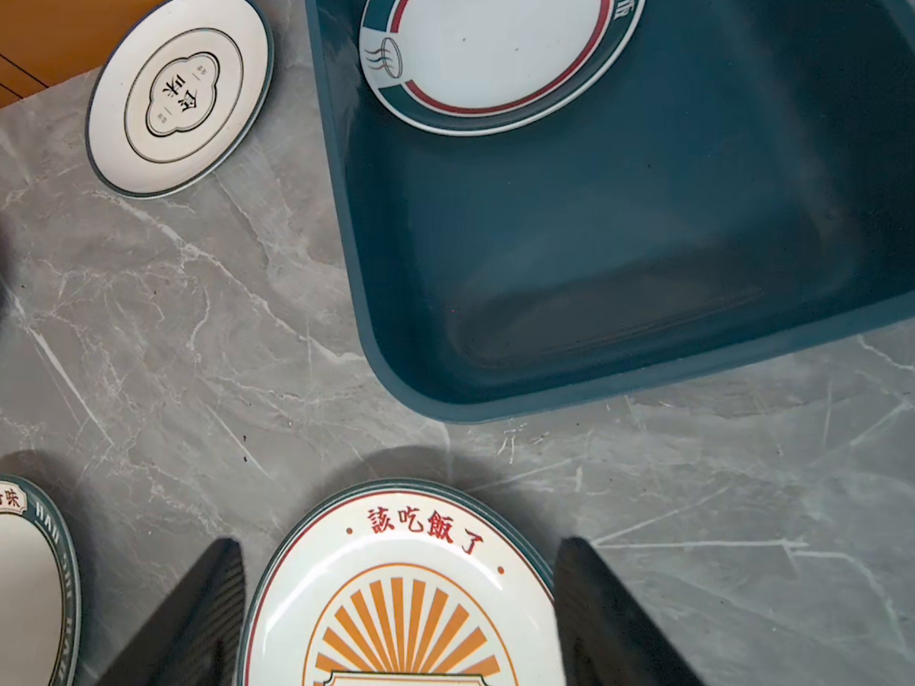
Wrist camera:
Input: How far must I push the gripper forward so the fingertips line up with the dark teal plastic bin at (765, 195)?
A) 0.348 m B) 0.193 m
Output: B
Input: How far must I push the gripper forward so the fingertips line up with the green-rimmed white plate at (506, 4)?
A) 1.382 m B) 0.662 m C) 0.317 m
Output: C
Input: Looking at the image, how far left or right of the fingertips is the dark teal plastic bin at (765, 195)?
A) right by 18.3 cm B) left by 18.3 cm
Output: A
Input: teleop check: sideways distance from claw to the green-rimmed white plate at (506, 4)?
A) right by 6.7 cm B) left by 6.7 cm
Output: A
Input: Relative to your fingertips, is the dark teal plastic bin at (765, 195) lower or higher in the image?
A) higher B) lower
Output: A
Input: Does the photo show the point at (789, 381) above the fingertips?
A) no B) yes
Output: B
